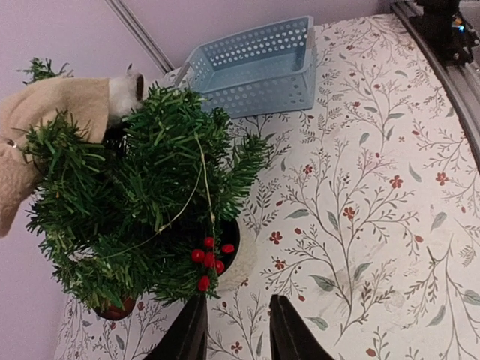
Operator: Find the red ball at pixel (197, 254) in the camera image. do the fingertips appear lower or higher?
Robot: lower
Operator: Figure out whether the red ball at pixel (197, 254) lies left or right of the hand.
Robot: left
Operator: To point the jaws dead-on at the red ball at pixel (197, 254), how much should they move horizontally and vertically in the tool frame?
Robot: left 2.5 centimeters and down 2.2 centimeters
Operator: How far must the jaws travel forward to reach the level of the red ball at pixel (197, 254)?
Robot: about 5.5 centimeters
